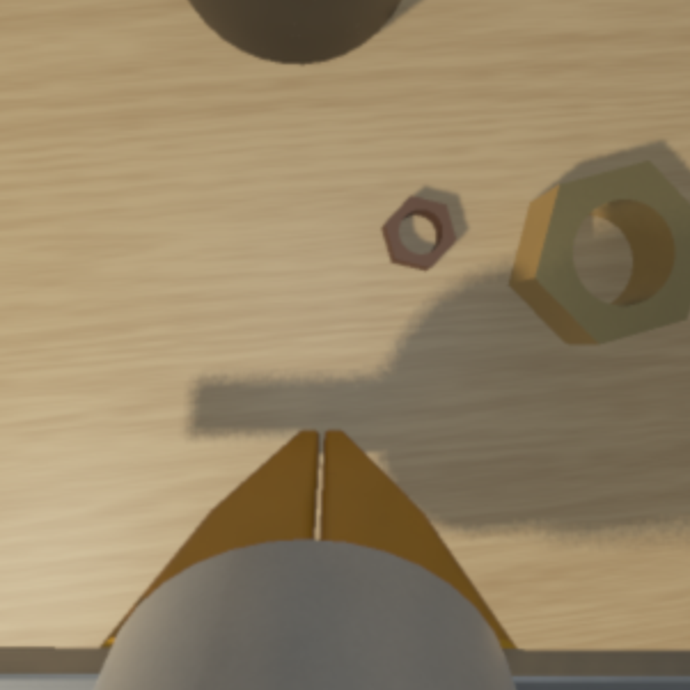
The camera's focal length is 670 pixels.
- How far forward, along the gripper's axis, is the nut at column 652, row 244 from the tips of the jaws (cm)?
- 1.5 centimeters.
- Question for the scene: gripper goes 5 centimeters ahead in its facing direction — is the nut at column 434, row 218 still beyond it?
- No.
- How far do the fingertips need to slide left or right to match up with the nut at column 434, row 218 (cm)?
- Right: 2.9 centimeters.
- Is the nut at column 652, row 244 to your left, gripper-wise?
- No.
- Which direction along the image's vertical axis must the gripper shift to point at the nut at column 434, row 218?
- Up.
